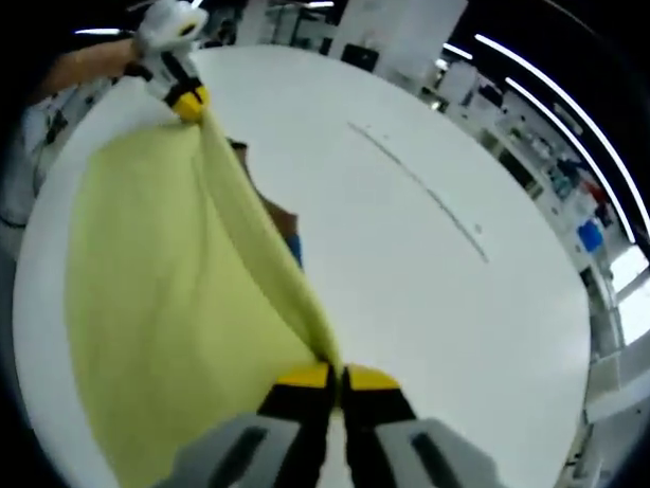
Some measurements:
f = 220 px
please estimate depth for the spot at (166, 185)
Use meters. It's roughly 0.143 m from the lens.
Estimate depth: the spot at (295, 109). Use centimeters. It's about 29.9 cm away.
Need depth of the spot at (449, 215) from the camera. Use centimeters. I'd say 22.2 cm.
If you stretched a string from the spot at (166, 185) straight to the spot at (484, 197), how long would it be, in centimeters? It's about 40.5 cm.
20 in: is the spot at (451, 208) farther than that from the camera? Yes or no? No.
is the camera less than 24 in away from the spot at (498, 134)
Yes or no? No.
